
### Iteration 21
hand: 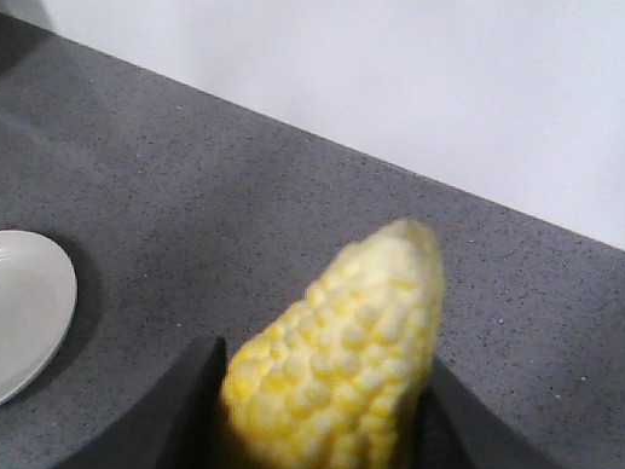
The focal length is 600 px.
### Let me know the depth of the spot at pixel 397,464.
0.094 meters

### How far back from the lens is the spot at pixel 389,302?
0.090 meters

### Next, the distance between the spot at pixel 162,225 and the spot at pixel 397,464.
0.558 meters


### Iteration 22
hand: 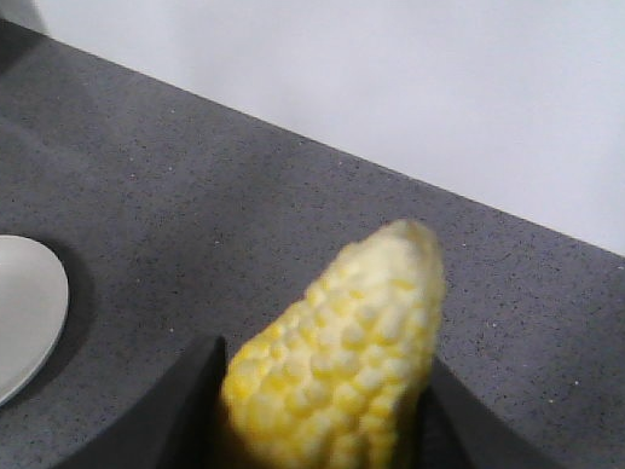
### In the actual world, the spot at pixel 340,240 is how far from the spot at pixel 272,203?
0.086 meters

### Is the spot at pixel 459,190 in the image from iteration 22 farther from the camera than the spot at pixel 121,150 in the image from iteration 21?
no

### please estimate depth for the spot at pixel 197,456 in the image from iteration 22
0.092 meters

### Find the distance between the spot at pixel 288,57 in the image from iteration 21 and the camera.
0.599 meters

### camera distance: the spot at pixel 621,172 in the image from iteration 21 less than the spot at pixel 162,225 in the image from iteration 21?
yes

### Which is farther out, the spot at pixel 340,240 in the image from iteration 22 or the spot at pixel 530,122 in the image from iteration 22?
the spot at pixel 340,240 in the image from iteration 22

